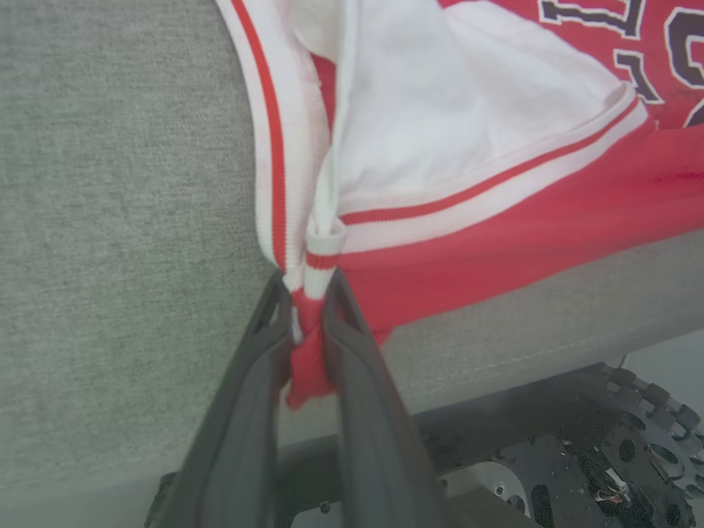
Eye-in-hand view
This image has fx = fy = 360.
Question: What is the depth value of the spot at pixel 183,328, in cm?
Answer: Looks like 11.6 cm.

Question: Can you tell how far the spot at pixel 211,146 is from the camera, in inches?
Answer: Its depth is about 4.6 in.

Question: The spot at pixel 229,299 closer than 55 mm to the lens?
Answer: no

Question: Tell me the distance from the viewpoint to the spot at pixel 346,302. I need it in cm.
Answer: 8.8 cm or so.

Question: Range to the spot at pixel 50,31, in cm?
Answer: Depth: 10.1 cm.

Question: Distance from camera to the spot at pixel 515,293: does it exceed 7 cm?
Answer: yes

